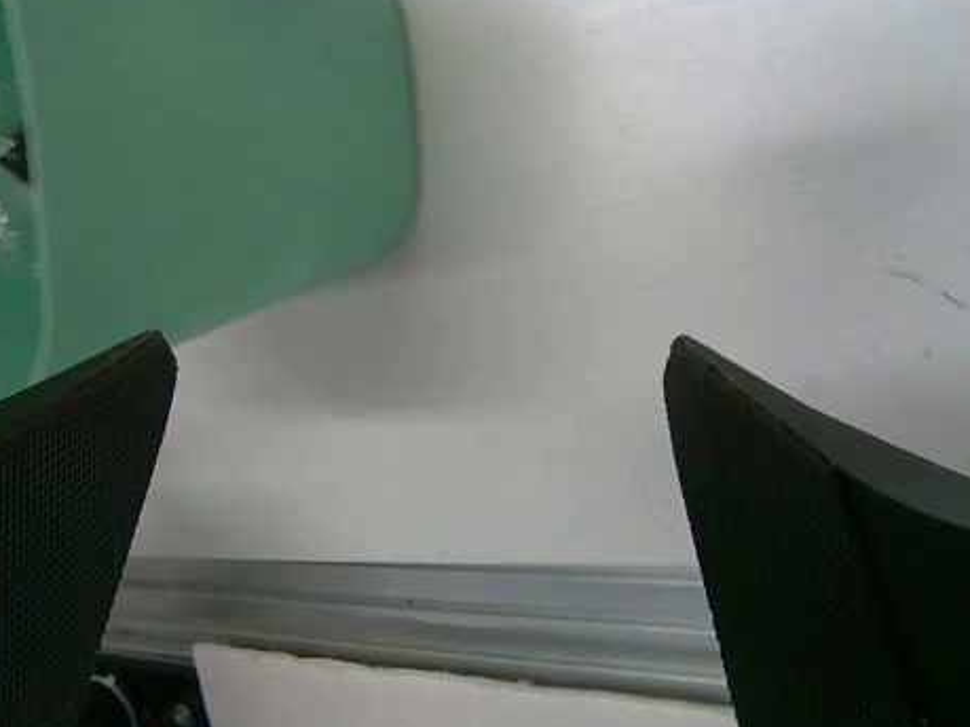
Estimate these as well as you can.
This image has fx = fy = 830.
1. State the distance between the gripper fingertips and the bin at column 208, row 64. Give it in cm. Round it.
The fingertips are 20 centimeters from the bin at column 208, row 64.
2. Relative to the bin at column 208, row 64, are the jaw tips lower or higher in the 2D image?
The jaw tips are lower in the 2D image.
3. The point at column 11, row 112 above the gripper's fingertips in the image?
Yes.
